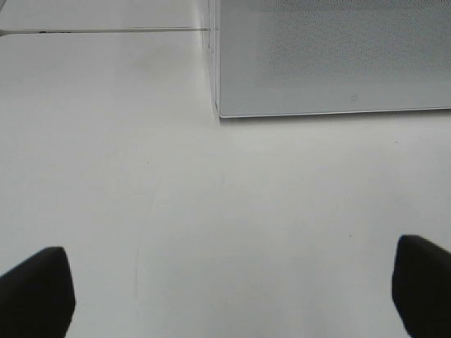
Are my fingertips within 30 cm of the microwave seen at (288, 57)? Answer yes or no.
no
